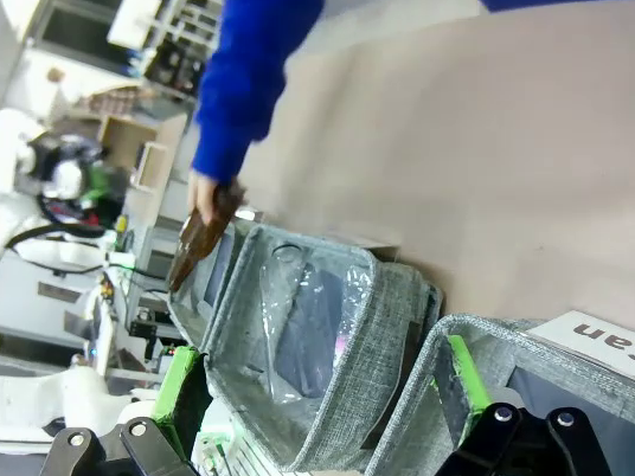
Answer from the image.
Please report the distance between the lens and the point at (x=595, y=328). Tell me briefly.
The camera is 258 mm from the point at (x=595, y=328).
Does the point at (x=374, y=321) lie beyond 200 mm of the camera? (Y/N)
Y
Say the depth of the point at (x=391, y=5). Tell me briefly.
Maybe 2063 mm.
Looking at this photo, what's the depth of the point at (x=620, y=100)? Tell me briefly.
288 mm from the camera.
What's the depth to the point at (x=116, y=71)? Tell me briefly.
It's roughly 4622 mm from the lens.
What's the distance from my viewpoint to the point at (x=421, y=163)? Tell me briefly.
Approximately 475 mm.
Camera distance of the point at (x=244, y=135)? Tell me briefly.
Its depth is about 540 mm.
